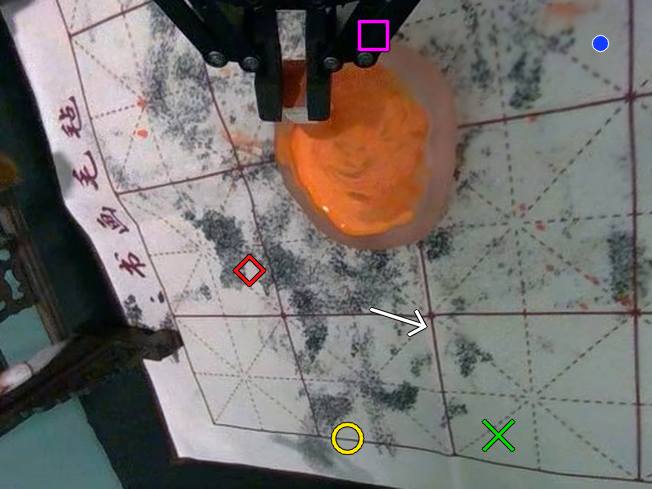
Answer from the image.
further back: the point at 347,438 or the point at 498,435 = the point at 347,438
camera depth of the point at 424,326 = 27.9 centimeters
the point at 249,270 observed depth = 31.8 centimeters
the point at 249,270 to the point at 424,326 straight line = 11.6 centimeters
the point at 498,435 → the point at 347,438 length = 10.4 centimeters
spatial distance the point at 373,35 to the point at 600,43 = 12.1 centimeters
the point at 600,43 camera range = 20.0 centimeters
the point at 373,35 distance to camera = 13.3 centimeters
